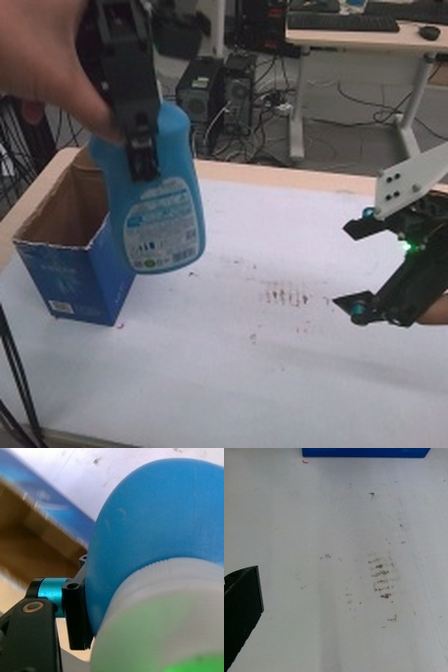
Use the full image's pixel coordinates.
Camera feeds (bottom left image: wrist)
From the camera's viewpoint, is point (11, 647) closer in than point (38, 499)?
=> Yes
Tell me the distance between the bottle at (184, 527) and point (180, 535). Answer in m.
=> A straight line from the bottle at (184, 527) to point (180, 535) would be 0.004 m long.
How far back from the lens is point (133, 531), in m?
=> Point (133, 531) has a depth from the camera of 0.086 m.
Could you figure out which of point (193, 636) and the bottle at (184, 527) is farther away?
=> Looking at point (193, 636) and the bottle at (184, 527), the one further back is the bottle at (184, 527).
